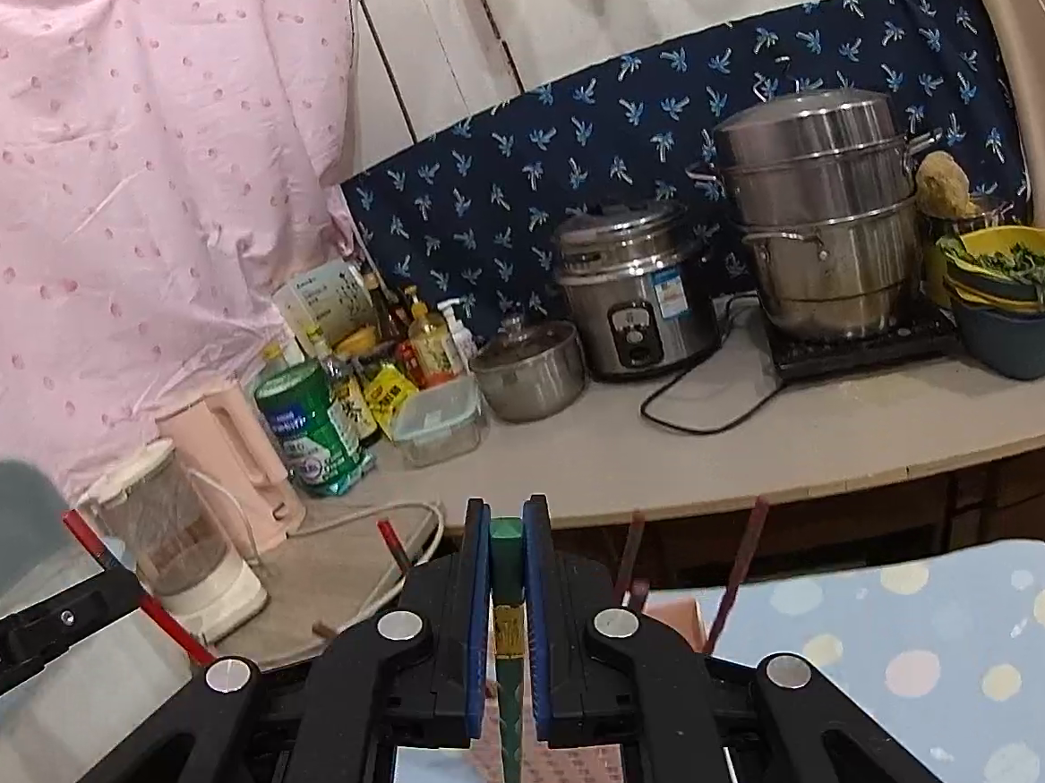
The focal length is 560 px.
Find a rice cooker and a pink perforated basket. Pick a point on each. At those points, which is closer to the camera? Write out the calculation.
Rice cooker: pixel (629, 300), depth ≈ 82.2 cm
Pink perforated basket: pixel (557, 763), depth ≈ 31.0 cm
Compare the depths: 31.0 < 82.2
Closer: pink perforated basket
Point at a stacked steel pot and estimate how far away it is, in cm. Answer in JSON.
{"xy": [818, 228], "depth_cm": 59.0}
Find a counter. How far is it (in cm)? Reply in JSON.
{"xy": [818, 443], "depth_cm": 56.9}
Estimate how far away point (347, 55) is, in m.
1.128
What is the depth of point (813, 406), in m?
0.640
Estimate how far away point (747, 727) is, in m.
0.061
